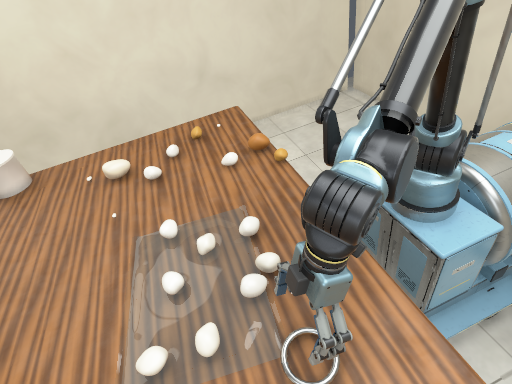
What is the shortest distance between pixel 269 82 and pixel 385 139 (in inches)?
100.57

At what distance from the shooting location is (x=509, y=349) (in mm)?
1168

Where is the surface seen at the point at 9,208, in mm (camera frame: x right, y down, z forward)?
(-960, 64, 1173)

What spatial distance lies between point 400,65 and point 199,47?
89.17 inches

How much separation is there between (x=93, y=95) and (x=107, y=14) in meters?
0.585

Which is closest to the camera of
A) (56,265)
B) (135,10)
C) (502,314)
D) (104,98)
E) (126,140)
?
(56,265)

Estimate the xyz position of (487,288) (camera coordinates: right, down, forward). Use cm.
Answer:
(92.5, 38.6, 120.3)

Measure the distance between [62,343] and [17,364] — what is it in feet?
0.324

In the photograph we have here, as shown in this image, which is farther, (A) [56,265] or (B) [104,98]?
(B) [104,98]

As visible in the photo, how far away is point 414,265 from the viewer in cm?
99.4

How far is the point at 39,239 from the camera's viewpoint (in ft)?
3.280

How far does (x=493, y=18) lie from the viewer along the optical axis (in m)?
1.679

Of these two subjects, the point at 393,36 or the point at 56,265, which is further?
the point at 393,36

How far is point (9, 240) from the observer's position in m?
1.023

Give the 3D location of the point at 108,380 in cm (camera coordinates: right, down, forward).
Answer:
(-30.4, 38.8, 62.0)

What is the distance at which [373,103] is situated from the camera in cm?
280.9

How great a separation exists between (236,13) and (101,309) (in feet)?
7.660

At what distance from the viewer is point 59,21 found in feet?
6.560

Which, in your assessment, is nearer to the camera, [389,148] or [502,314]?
[389,148]

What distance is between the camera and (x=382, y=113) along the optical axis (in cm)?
43.1

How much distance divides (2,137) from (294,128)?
2300mm

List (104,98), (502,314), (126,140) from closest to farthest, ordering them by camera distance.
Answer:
(502,314) < (104,98) < (126,140)

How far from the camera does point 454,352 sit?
1.811 feet
